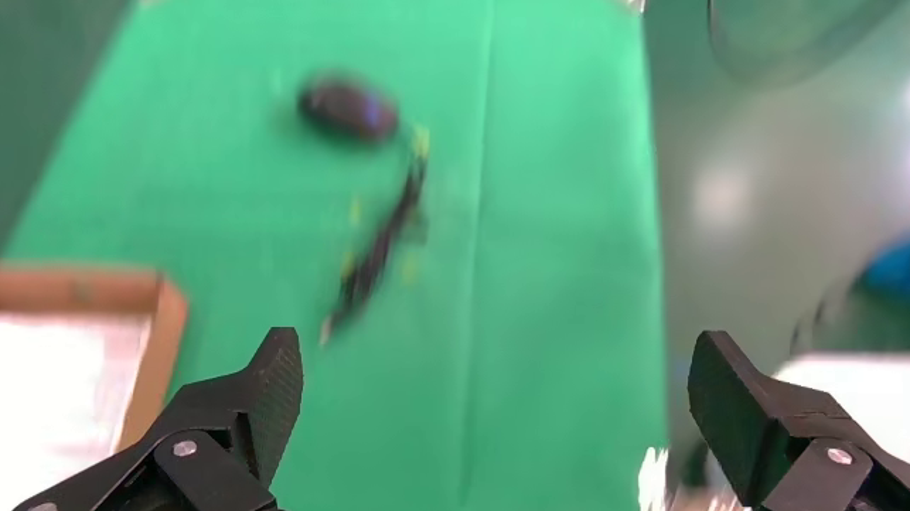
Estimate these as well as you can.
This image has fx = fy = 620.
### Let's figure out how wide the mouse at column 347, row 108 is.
5.3 centimeters

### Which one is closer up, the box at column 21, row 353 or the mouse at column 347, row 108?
the box

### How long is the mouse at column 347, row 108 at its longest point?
10.0 centimeters

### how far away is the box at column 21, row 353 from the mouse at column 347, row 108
35.4 centimeters

